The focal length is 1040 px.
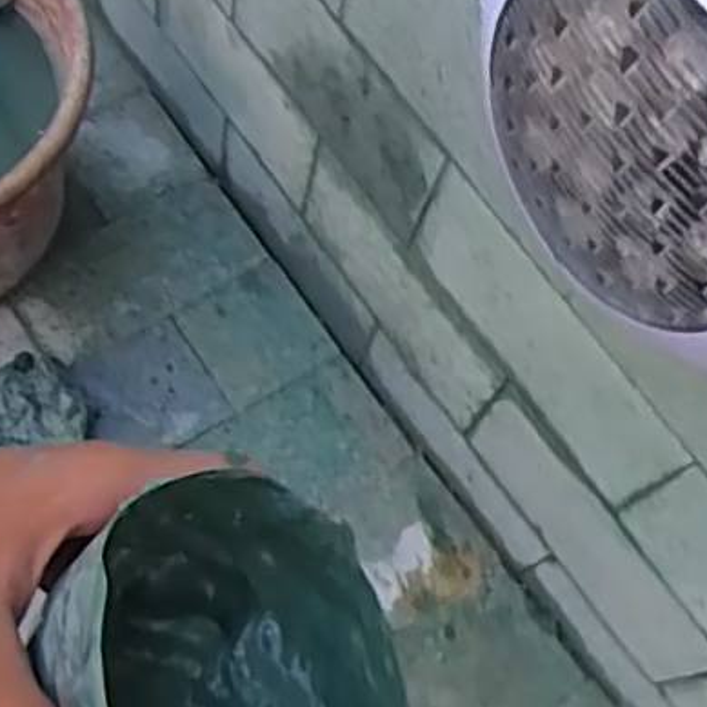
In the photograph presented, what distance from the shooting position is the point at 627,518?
0.597 m

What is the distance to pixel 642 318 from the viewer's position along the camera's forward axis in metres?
0.412

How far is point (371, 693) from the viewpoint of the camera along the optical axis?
253 millimetres

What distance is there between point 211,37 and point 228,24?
39 mm

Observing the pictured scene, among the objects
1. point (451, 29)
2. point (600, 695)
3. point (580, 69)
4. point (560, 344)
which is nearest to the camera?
point (580, 69)

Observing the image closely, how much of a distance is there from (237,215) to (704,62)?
0.588 meters

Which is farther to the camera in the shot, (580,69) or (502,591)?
(502,591)

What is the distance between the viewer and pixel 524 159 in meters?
0.418

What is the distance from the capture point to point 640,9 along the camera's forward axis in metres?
0.343

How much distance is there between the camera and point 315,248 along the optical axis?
0.791 meters

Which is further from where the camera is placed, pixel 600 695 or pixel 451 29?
pixel 600 695

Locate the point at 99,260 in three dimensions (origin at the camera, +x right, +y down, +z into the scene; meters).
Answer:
(-0.205, -0.075, 0.821)

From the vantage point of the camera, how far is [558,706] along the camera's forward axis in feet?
2.416

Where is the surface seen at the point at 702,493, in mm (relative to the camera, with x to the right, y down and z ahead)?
(173, 71, 536)

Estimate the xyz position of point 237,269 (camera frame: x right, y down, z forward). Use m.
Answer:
(-0.096, -0.069, 0.851)

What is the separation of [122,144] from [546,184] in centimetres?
56.7

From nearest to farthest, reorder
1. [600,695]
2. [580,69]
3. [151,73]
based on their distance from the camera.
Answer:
1. [580,69]
2. [600,695]
3. [151,73]

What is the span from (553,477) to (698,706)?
16.1cm

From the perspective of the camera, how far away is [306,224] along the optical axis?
779 millimetres

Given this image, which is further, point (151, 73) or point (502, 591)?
point (151, 73)

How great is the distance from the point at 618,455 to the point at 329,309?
1.039 ft

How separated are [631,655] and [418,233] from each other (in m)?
0.304

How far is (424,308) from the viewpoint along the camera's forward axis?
67.8cm
